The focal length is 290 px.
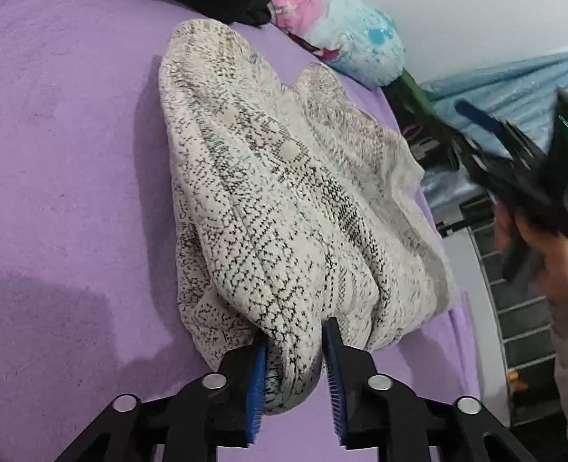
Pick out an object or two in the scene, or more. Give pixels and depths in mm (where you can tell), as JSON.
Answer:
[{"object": "purple bed sheet", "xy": [37, 140]}, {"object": "cream knit sweater", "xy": [262, 178], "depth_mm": 133}]

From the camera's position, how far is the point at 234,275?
102mm

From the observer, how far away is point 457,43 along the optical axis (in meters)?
1.02

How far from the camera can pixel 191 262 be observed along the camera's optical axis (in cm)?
14.9

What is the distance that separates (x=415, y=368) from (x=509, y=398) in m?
1.10

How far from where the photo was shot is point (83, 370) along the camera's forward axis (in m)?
0.10

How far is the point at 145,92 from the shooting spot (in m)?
0.21

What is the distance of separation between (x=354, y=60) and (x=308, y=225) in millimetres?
783

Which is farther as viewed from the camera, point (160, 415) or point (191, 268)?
point (191, 268)

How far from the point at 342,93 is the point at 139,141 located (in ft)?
0.93

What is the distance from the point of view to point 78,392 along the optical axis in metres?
0.10

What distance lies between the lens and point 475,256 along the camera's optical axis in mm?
1136

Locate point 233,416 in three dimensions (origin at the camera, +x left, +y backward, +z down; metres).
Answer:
(0.014, -0.065, 0.048)

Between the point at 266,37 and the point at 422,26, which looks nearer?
the point at 266,37

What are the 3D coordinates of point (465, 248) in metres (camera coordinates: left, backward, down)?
(-0.841, -1.176, 0.063)

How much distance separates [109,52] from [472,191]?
1257 millimetres

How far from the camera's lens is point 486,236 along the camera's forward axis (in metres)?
1.17

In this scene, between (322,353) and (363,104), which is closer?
(322,353)
